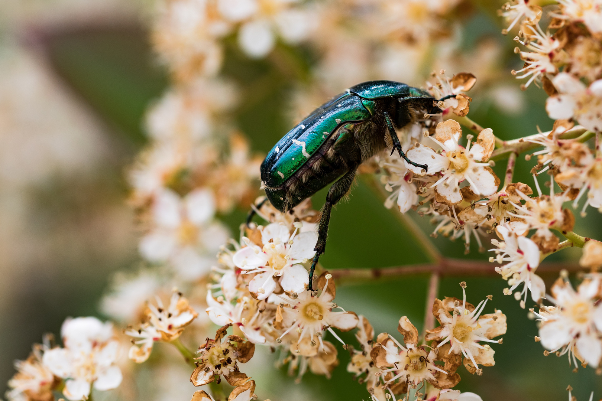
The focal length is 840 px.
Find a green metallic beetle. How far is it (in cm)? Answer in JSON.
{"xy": [339, 145], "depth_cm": 7.9}
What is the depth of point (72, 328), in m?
0.085
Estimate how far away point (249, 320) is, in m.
0.076
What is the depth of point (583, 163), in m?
0.068
